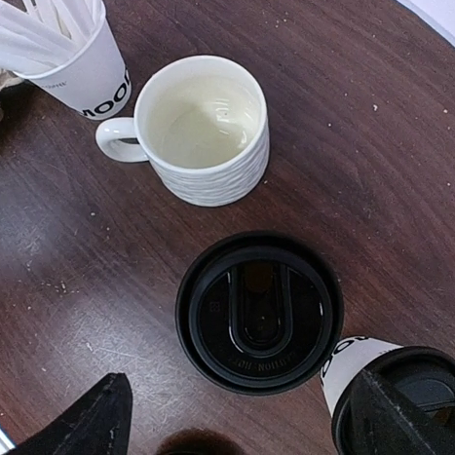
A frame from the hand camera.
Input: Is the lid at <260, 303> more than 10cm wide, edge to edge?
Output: No.
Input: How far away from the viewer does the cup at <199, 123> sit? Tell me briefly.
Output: Estimated at 29.0cm.
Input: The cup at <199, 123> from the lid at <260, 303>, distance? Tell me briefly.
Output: About 18.9cm apart.
